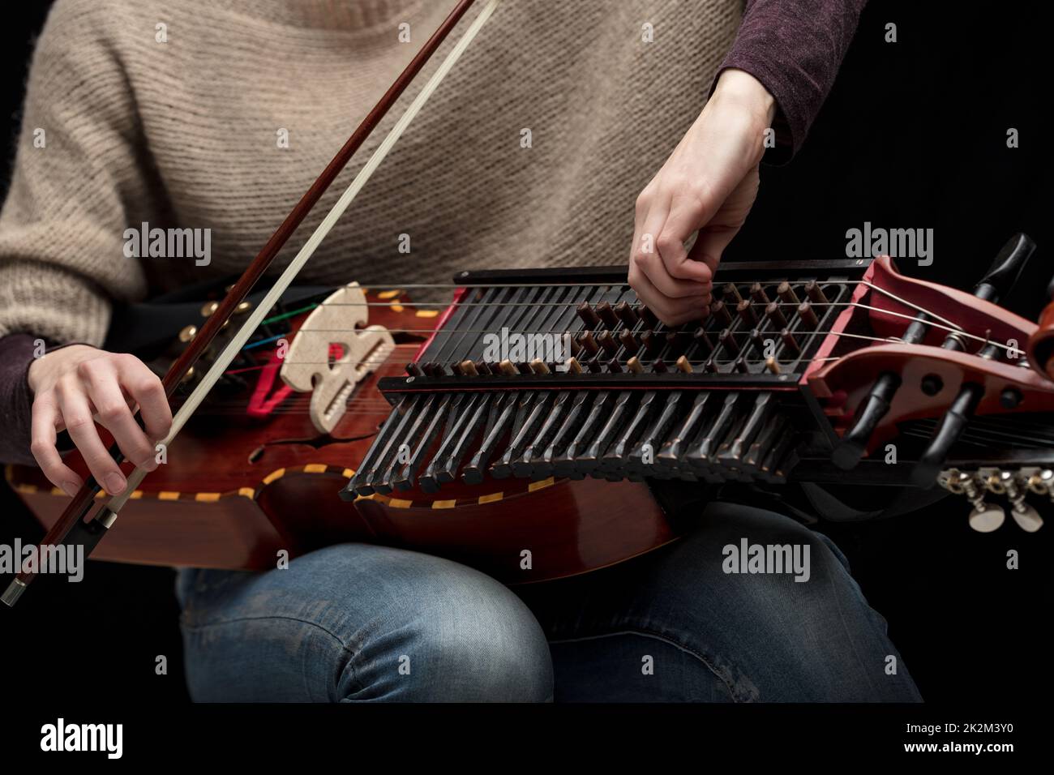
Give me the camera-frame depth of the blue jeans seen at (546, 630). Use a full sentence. The photo places the blue jeans seen at (546, 630) at a depth of 117 centimetres.
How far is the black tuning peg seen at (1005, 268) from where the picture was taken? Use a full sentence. The black tuning peg seen at (1005, 268) has a depth from the camera of 97 centimetres.
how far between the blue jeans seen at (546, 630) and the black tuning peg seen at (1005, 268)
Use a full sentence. The distance of the blue jeans seen at (546, 630) from the black tuning peg seen at (1005, 268) is about 41 centimetres.
